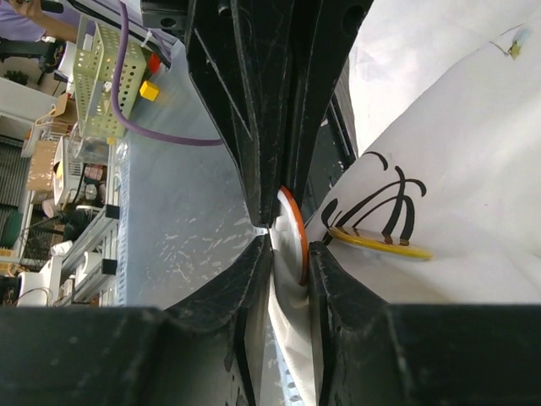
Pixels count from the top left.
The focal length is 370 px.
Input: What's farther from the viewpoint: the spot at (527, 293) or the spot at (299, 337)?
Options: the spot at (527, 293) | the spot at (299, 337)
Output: the spot at (527, 293)
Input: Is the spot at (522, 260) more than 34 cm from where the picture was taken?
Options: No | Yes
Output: No
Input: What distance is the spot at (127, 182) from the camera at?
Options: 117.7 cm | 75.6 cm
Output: 75.6 cm
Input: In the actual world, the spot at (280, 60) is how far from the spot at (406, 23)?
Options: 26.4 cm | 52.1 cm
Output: 26.4 cm
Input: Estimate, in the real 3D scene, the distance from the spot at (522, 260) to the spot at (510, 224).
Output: 2.1 cm
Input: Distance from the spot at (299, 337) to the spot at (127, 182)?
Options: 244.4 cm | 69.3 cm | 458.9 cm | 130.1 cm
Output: 69.3 cm
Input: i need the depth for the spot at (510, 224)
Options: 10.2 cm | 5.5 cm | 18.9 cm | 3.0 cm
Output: 18.9 cm
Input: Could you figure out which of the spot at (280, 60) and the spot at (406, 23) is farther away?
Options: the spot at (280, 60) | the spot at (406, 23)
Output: the spot at (406, 23)
